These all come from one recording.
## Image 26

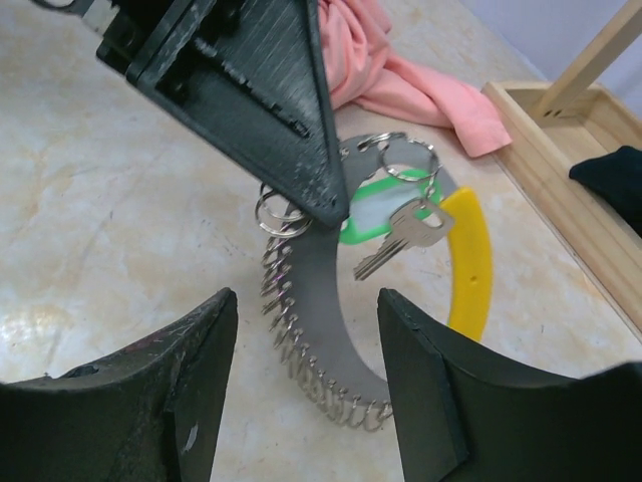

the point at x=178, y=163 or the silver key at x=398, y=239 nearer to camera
The silver key at x=398, y=239.

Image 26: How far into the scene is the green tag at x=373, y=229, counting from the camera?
Approximately 16.1cm.

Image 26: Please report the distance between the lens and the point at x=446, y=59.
Approximately 55.1cm.

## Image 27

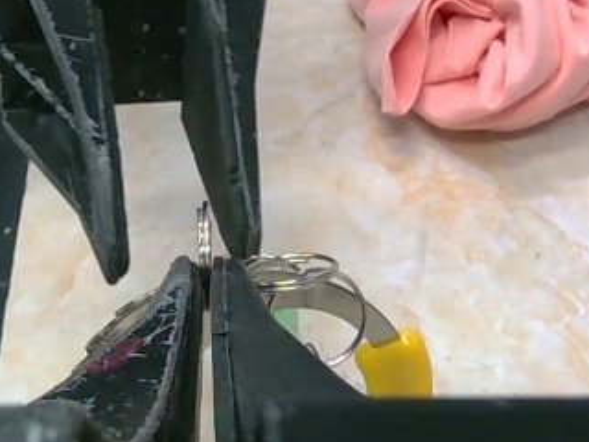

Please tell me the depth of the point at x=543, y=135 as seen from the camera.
Approximately 40.3cm.

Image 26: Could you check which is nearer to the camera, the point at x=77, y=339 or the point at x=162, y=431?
The point at x=162, y=431.

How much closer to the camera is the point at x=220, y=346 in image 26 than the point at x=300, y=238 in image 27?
23.1cm.

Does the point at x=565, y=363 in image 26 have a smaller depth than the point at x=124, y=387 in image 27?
No.

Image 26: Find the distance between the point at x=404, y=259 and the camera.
Approximately 31.4cm.

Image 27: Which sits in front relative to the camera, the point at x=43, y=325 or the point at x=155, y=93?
The point at x=155, y=93.

